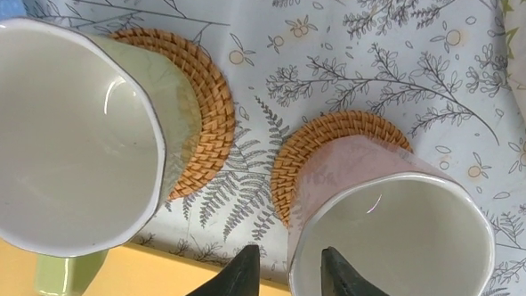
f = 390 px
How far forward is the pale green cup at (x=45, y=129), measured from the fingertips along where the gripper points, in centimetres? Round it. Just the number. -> 5
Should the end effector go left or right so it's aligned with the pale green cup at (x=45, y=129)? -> left
